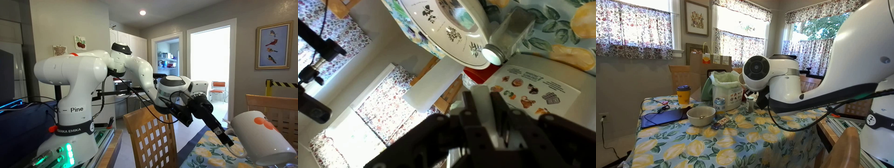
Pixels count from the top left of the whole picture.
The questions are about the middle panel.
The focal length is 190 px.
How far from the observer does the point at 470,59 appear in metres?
0.571

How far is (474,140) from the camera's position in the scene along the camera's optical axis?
0.306 ft

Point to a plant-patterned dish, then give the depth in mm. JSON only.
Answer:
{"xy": [449, 25], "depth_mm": 592}

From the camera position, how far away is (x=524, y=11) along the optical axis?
0.351 metres

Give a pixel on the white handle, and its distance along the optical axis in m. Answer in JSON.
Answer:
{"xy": [484, 105], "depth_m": 0.152}

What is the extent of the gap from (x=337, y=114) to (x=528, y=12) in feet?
7.555

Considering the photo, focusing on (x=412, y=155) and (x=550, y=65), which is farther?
(x=550, y=65)

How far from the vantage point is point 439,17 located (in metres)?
0.592

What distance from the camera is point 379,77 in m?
2.197

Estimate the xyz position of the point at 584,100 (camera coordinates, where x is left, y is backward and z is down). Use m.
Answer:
(-0.241, -0.342, 0.029)

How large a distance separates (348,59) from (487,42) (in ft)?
7.143

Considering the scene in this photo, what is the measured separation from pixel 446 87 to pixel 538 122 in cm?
63.6

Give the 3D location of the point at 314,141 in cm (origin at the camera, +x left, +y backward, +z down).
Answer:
(138.0, -204.6, 59.8)

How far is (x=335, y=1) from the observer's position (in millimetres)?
1368

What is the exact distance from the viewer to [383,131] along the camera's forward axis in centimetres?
186.1

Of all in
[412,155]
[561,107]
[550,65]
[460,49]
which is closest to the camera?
[412,155]

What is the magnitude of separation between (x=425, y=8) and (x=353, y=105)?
1872 mm

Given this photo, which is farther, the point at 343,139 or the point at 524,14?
the point at 343,139

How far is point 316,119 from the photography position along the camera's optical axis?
39.3 centimetres
